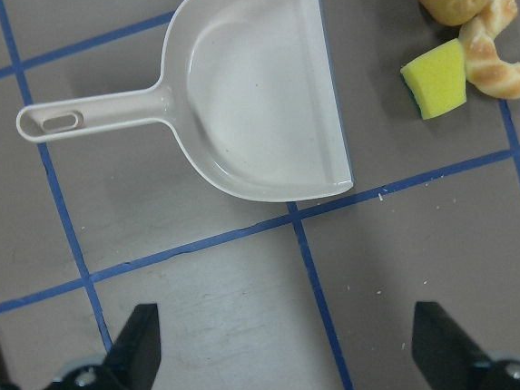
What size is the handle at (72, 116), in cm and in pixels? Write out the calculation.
True size ≈ 13.4 cm
Edge pixels: (16, 126), (170, 101)
Apparent size = √((170 − 16)² + (126 − 101)²) = 156 px
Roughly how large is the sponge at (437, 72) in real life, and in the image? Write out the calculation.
True size ≈ 6.1 cm
Edge pixels: (427, 52), (454, 108)
Apparent size = √((454 − 427)² + (108 − 52)²) = 62 px
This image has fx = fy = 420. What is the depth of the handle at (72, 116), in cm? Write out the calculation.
Distance = focal length × true size / apparent size = 420 × 13.4 / 156 = 36.1 cm
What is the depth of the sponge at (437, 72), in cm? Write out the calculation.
Distance = focal length × true size / apparent size = 420 × 6.1 / 62 = 41.3 cm
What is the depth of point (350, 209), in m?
0.454
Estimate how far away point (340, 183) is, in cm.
45.1
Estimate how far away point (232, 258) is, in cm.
46.2
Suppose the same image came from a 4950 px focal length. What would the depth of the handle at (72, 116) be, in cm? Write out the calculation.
Distance = focal length × true size / apparent size = 4950 × 13.4 / 156 = 425.2 cm
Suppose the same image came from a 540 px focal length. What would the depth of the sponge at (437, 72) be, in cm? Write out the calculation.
Distance = focal length × true size / apparent size = 540 × 6.1 / 62 = 53.1 cm
